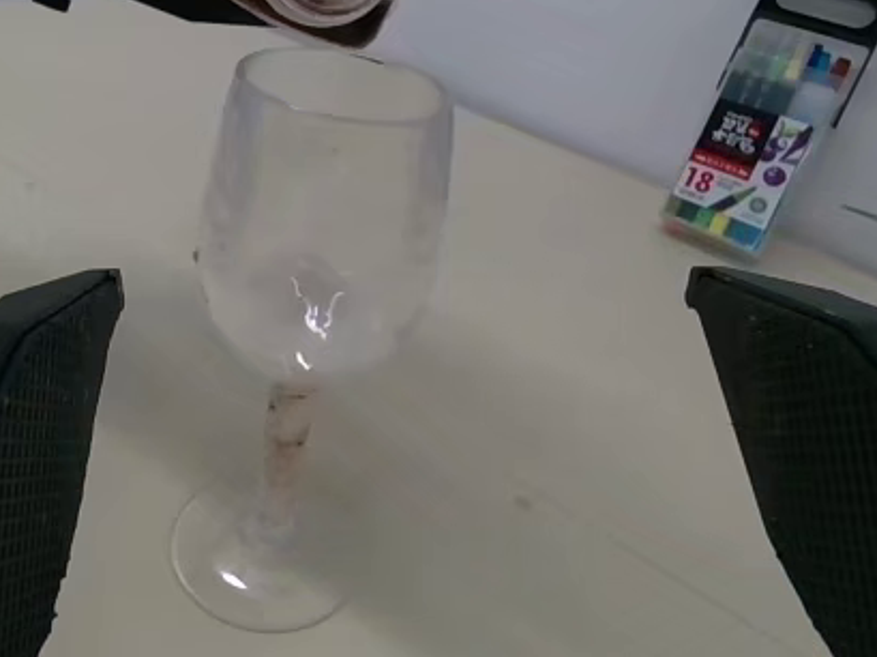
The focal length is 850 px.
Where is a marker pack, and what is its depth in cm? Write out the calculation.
Position in the image: (815, 28)
Edge pixels: (721, 81), (828, 135)
Span in the image = sqrt((828 - 721)**2 + (135 - 81)**2) = 120 px
True span ~ 7.4 cm
Distance = focal length * true span / span in the image = 850 * 7.4 / 120 = 52.4 cm
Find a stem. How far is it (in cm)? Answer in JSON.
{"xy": [292, 400], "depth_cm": 25.1}
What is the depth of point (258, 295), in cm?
21.7
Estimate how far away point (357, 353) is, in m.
0.223
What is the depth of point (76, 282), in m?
0.096
